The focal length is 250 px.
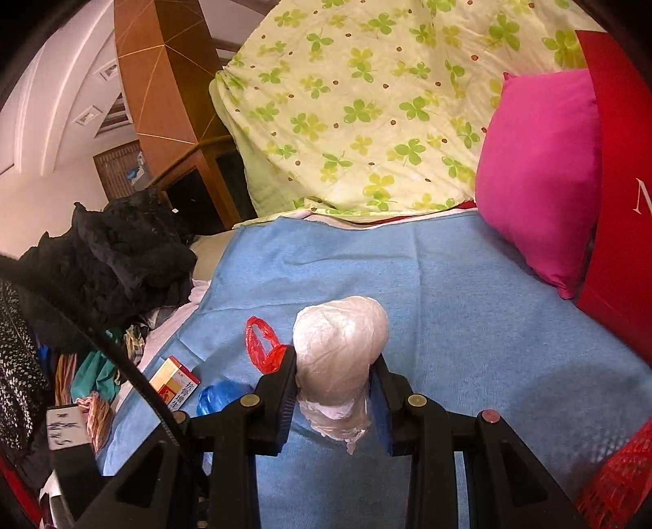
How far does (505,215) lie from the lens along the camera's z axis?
13.06 inches

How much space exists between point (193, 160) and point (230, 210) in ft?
0.908

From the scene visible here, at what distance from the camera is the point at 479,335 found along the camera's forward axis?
249 mm

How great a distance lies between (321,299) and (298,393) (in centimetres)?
32.2

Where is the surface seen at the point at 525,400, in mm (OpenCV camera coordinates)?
(185, 107, 165)

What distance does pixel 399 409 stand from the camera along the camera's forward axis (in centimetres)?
7.3

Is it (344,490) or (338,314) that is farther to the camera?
(344,490)

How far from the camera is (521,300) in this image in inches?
10.27

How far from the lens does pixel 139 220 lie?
74.3 centimetres

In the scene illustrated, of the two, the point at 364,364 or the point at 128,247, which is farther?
the point at 128,247

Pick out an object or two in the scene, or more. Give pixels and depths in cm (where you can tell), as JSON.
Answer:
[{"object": "red mesh basket", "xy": [615, 476]}, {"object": "clover-print quilt", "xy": [367, 106], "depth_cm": 69.6}, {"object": "wadded white plastic bag", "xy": [340, 346], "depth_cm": 10.1}]

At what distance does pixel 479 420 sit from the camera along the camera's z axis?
0.063 m

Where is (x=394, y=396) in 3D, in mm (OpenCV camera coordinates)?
(23, 38, 80)

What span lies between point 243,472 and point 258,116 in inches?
42.34

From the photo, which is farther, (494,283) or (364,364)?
(494,283)

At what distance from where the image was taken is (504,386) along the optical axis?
0.613 ft

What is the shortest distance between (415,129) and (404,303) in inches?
26.12

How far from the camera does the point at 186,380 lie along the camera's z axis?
31.6 centimetres
